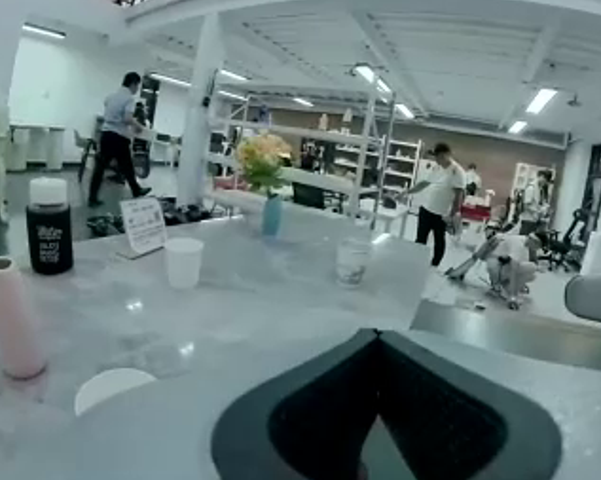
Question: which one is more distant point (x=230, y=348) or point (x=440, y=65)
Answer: point (x=440, y=65)

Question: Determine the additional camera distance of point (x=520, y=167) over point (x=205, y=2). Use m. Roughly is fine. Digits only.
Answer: 0.7

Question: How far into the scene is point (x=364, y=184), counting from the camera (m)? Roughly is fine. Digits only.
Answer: 2.7

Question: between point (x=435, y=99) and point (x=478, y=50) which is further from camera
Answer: point (x=435, y=99)

